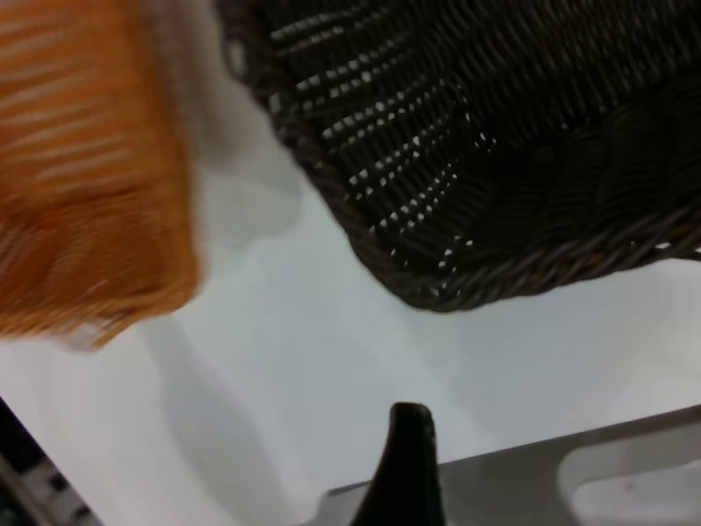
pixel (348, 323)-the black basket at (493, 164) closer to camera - the black basket at (493, 164)
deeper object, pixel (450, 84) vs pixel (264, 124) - pixel (264, 124)
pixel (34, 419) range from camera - 82 cm
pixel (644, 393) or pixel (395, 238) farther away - pixel (644, 393)
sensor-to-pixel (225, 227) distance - 46 cm
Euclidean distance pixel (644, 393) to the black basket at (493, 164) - 14 cm
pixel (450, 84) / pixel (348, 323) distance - 18 cm
